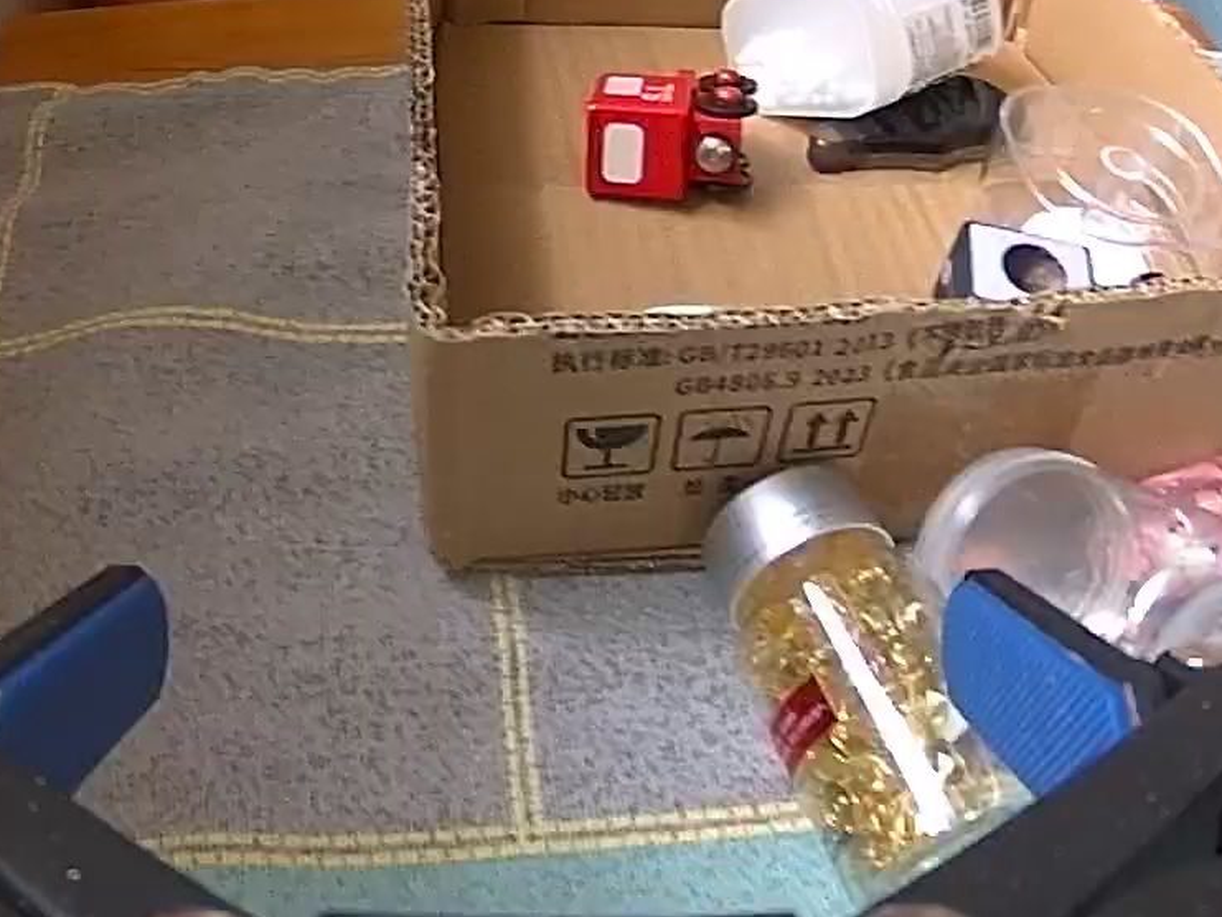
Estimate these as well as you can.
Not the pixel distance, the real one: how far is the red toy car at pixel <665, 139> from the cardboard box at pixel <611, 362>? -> about 125 mm
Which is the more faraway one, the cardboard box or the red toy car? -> the red toy car
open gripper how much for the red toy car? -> about 45 mm
